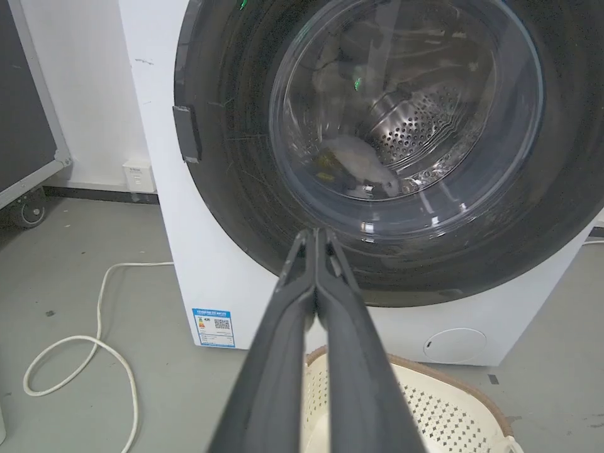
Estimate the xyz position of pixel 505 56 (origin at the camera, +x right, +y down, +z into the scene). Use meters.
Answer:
(0.221, -0.185, 0.310)

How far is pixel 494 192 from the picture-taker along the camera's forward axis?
0.37 metres

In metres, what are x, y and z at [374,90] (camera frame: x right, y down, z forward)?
(0.087, -0.165, 0.363)

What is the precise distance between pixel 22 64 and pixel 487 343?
4.396 feet

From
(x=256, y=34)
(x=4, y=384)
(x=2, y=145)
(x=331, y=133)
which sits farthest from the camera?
(x=2, y=145)

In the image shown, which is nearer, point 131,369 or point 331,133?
point 331,133

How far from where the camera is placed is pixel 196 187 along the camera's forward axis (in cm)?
41.3

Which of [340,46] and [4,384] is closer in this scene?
[340,46]

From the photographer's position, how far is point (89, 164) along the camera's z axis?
1074 millimetres

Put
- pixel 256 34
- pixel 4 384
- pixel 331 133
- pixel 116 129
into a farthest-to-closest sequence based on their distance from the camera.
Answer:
pixel 116 129
pixel 4 384
pixel 331 133
pixel 256 34

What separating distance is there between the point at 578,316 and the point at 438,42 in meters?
0.82

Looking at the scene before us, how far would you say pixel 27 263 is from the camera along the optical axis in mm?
872

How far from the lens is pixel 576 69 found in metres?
0.27

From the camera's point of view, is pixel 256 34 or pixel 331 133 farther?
pixel 331 133

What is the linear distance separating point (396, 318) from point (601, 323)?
2.036 feet

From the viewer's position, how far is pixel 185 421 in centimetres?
53.9

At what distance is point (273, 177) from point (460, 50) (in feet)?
0.86

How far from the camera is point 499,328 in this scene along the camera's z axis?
525mm

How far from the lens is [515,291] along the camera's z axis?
47.2 centimetres

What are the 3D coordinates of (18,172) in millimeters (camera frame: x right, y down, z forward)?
(-806, -155, 880)

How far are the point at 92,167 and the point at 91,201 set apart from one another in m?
0.15

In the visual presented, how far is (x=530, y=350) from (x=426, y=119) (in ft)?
2.02

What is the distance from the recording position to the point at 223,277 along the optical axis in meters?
0.51
